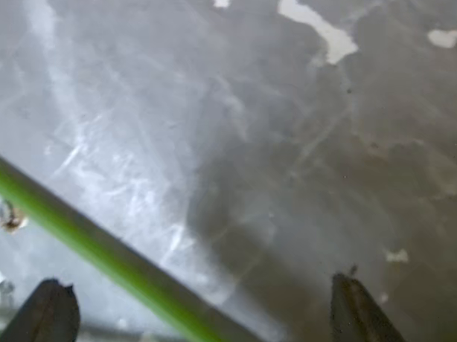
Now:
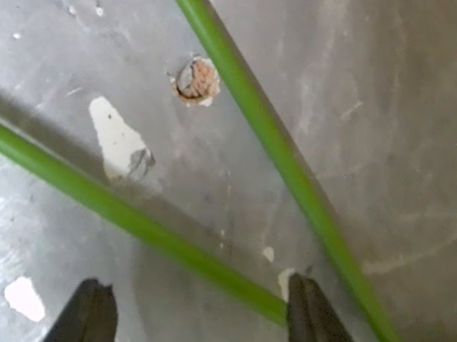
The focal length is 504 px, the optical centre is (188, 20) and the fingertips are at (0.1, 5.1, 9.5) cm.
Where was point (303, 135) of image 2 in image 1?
[97, 211]
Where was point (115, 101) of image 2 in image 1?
out of view
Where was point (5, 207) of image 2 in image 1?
out of view
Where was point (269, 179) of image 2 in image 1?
[91, 261]
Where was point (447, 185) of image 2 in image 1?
[235, 188]
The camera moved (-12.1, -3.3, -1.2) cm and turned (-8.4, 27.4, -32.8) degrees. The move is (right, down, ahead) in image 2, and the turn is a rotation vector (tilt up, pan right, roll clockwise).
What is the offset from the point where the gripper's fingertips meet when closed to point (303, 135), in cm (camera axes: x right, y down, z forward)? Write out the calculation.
Same point in image 1: (97, 211)
Lens distortion: small
Corrected for the turn = (97, 211) rotated by (8.4, -27.4, 32.8) degrees = (-278, -2)
Disparity in x = -278 - 303 = -581 px
Pixels from centre = -278 - 188 = -466 px
Depth = (focal length * move right - pixels from centre * move ahead) / disparity = (504 * (-12.1) - (-466) * (-1.2)) / (-581) = (-6098.4 - 559.2) / (-581) = -6657.6 / (-581) = 11.5 cm
Right of the camera ~ 2.6 cm
Down from the camera ~ 2.4 cm
From the fingertips = (right, down, depth) - fingertips = (2.6, 2.4, 11.5) - (0.1, 5.1, 9.5) = (2.5, -2.7, 2.0) cm
Would the fingertips close on that exact spot? no
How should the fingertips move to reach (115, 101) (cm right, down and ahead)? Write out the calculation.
Same point in image 1: out of view, so can't triangulate
Depth by eye ~ 11.1 cm
Right of the camera = (x - centre x) * depth / focal length = (115 - 188) * 11.1 / 504 = -1.6 cm
Down from the camera = (y - centre y) * depth / focal length = (101 - 20) * 11.1 / 504 = 1.8 cm
From the fingertips = (right, down, depth) - fingertips = (-1.6, 1.8, 11.1) - (0.1, 5.1, 9.5) = (-1.7, -3.3, 1.6) cm
Would the fingertips close on that exact spot? no
